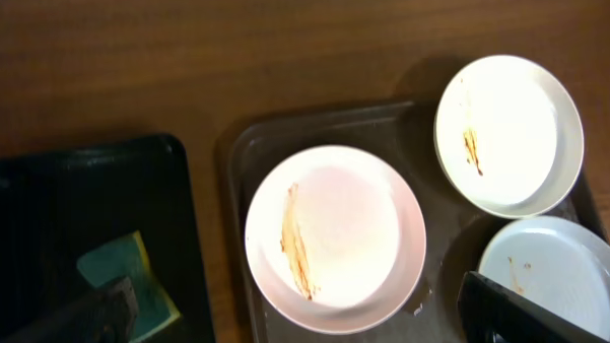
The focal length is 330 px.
(1) Looking at this photo, what's the depth of point [324, 251]?
[A] 58.0 centimetres
[B] 95.3 centimetres
[C] 35.3 centimetres
Solution: [C] 35.3 centimetres
(2) 20 centimetres: is point [177, 40] farther than that from the camera?
[A] No
[B] Yes
Solution: [B] Yes
(3) Does the camera see point [471, 23] from a shorter distance than point [22, 208]?
[A] No
[B] Yes
Solution: [A] No
